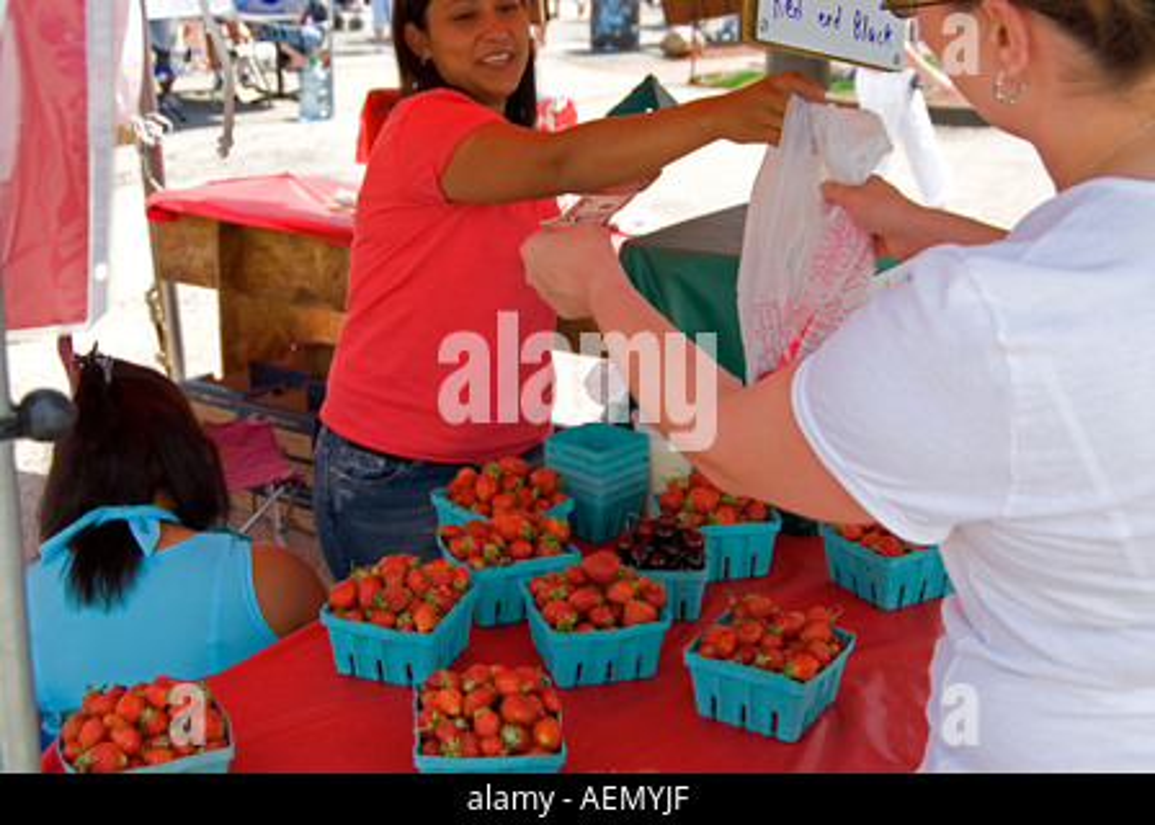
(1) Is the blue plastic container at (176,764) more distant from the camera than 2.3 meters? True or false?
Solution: false
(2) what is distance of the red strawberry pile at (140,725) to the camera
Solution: The depth of the red strawberry pile at (140,725) is 1.69 meters.
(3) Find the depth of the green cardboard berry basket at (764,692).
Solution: The image puts the green cardboard berry basket at (764,692) at a depth of 1.79 meters.
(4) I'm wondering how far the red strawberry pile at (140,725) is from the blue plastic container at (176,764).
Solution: In the real scene, the blue plastic container at (176,764) and the red strawberry pile at (140,725) are separated by 0.06 meters, point to point.
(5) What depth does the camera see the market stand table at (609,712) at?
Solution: Relative to the camera, the market stand table at (609,712) sits at a depth of 1.86 meters.
